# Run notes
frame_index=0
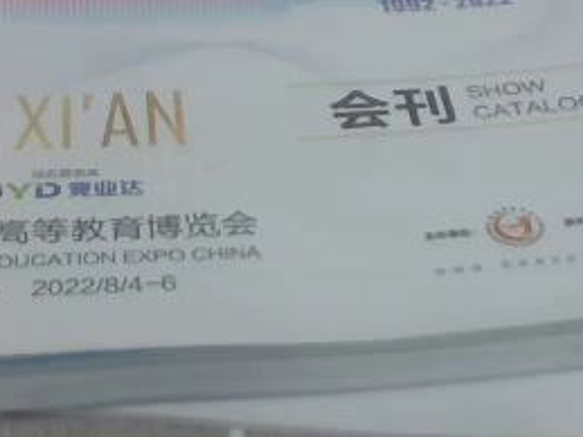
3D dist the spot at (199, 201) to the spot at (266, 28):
2.4 inches
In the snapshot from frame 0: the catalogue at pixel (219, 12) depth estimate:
13.0 inches
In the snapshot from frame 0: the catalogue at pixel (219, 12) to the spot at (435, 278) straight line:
3.9 inches
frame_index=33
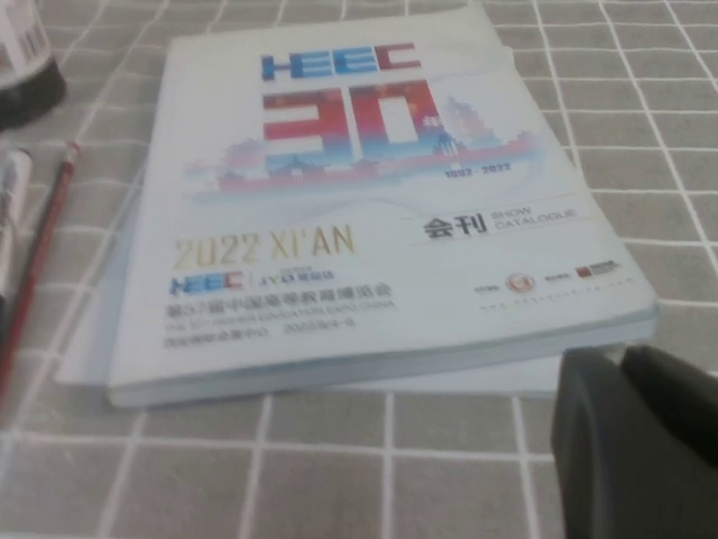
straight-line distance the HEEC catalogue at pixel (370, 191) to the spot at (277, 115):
3.4 inches
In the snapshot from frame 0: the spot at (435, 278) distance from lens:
10.6 inches
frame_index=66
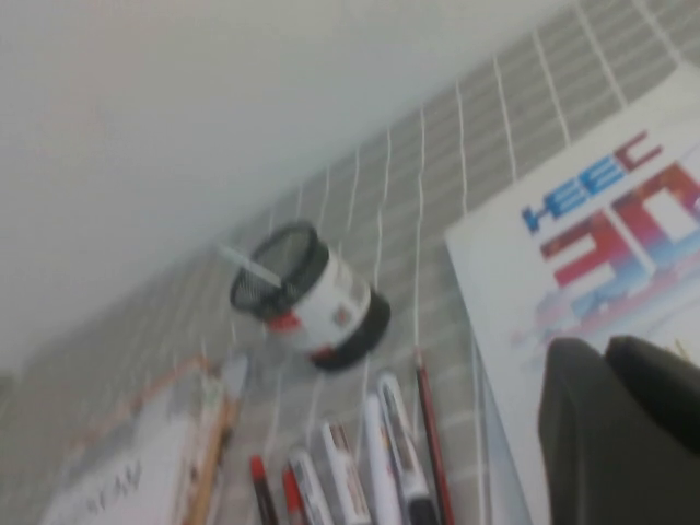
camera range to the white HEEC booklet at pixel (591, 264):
15.5 inches
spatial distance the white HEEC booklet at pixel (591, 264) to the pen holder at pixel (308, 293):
7.9 inches
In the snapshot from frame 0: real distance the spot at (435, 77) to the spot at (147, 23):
2.8 inches
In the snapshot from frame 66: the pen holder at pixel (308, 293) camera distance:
19.4 inches
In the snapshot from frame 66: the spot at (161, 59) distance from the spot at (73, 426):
17.9 inches
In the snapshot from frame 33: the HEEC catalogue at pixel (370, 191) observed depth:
13.0 inches
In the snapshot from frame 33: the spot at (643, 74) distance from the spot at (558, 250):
8.1 inches
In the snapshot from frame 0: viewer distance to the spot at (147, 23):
12.8 inches
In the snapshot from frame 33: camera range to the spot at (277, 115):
15.0 inches
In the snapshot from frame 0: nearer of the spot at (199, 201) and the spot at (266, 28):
the spot at (199, 201)
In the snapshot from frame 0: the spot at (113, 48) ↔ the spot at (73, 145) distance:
1.4 inches
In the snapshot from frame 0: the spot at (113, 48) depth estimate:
12.5 inches
